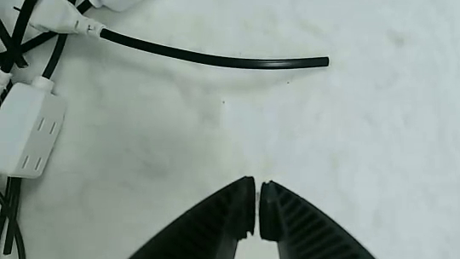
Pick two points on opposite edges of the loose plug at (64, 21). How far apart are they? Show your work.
Real size ≈ 3.2 cm
Edges: (35, 4), (84, 34)
Apparent size = √((84 - 35)² + (34 - 4)²) = 57 px
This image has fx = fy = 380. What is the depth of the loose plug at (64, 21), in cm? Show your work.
Depth = focal length · real size / apparent size = 380 · 3.2 / 57 = 21.3 cm
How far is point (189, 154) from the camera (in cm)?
21.8
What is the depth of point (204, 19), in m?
0.220
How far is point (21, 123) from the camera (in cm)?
20.1
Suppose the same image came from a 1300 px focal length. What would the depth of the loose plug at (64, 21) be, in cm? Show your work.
Depth = focal length · real size / apparent size = 1300 · 3.2 / 57 = 73.0 cm
